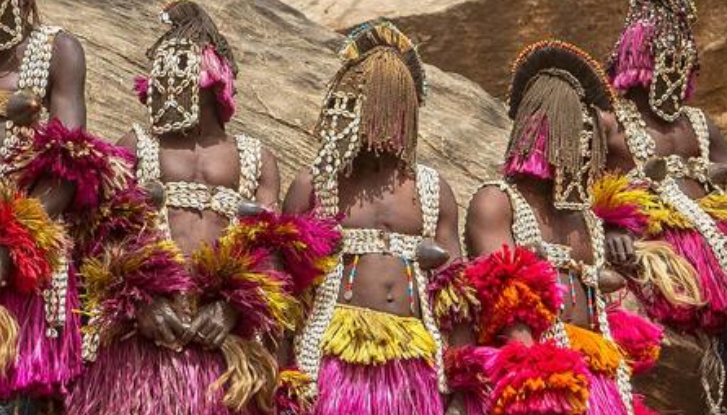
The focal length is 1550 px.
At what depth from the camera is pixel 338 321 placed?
5.48m

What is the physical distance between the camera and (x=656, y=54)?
273 inches

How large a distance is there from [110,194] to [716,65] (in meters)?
5.48

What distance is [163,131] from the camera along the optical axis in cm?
568

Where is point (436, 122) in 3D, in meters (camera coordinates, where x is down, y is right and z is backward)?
(-0.43, 0.36, -7.82)

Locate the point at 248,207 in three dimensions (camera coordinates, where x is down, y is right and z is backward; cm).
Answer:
(0, -40, -546)

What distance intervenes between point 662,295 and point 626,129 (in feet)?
2.66

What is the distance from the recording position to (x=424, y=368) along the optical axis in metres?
5.46

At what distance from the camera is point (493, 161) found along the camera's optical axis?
768 cm

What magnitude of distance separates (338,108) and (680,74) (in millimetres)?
1903

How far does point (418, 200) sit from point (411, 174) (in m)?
0.12

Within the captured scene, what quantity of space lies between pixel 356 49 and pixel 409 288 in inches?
38.9

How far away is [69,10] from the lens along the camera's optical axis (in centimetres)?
717

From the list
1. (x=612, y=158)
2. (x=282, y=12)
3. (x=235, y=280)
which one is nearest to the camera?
(x=235, y=280)

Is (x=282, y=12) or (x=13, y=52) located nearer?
(x=13, y=52)

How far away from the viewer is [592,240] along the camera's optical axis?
6000 mm

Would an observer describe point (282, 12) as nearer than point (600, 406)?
No

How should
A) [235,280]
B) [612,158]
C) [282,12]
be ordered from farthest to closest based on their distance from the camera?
1. [282,12]
2. [612,158]
3. [235,280]

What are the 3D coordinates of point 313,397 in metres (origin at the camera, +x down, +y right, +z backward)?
(0.66, -0.17, -5.36)

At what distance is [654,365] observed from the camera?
687 cm

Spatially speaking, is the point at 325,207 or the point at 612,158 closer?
the point at 325,207

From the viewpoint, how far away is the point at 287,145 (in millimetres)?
7058

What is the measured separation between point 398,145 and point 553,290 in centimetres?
80
